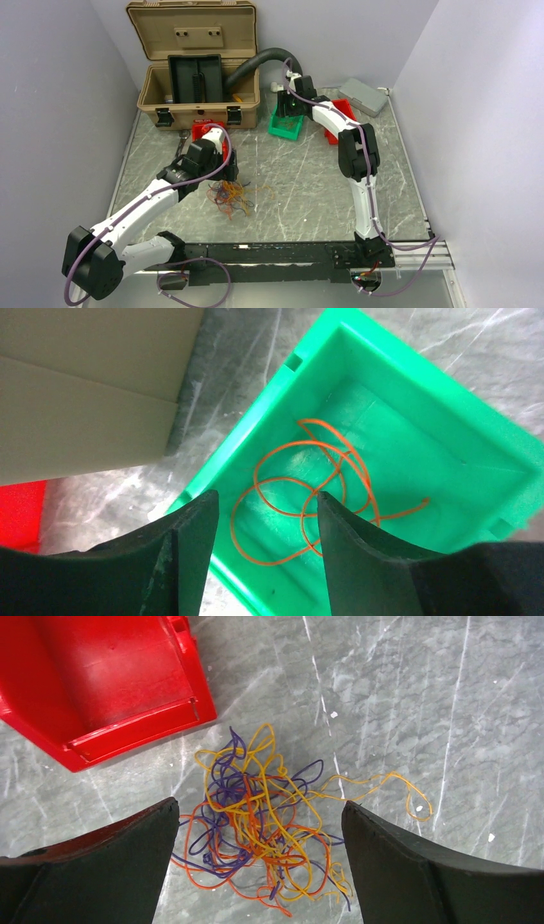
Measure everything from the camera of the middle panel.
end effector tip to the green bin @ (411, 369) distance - 9.1 cm
